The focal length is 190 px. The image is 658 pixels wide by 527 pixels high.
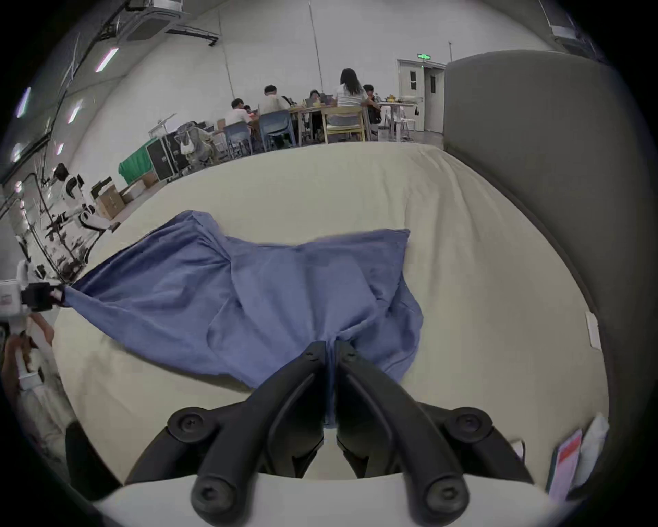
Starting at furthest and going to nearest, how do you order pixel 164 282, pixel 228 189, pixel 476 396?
pixel 228 189 > pixel 164 282 > pixel 476 396

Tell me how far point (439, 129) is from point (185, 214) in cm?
687.3

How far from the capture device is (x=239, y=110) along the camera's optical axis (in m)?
2.35

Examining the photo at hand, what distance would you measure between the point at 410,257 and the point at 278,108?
310.2cm

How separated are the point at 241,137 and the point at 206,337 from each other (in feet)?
11.74

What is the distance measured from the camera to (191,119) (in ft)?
13.74

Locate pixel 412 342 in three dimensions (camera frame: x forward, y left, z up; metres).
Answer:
(0.178, -0.085, -0.081)

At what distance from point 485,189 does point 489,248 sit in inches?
12.83

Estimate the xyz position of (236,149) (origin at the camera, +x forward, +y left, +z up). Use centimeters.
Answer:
(310.1, 179.6, 221.1)

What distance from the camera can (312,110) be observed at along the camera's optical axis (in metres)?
2.48

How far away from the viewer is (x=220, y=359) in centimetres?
15.6

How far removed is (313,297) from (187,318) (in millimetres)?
162

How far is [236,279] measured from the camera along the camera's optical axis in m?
0.21

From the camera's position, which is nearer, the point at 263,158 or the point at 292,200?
the point at 292,200

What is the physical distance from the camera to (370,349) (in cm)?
15.4

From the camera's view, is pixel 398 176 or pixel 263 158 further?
pixel 263 158

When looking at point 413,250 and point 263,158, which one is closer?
point 413,250

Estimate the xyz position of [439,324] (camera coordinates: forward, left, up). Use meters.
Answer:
(0.211, -0.137, -0.075)

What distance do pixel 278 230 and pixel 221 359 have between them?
0.28 m

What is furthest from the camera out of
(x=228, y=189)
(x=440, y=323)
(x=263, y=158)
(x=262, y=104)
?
(x=262, y=104)

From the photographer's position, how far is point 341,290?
18.5 centimetres

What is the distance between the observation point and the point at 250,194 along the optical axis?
55.8 centimetres

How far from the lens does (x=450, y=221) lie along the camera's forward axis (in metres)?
0.35
